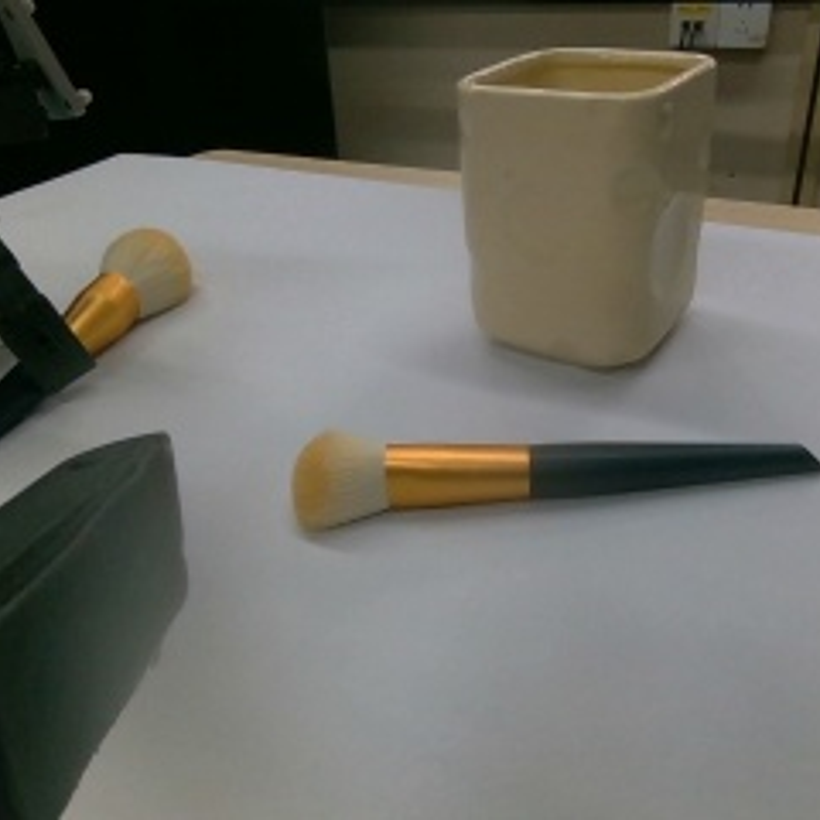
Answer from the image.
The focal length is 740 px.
To push the cup off the nearer of the photo's left and right edges, which side of it do I poke, right or left? left
From the point of view of a person staring straight into this camera, is the cup toward their left or right? left
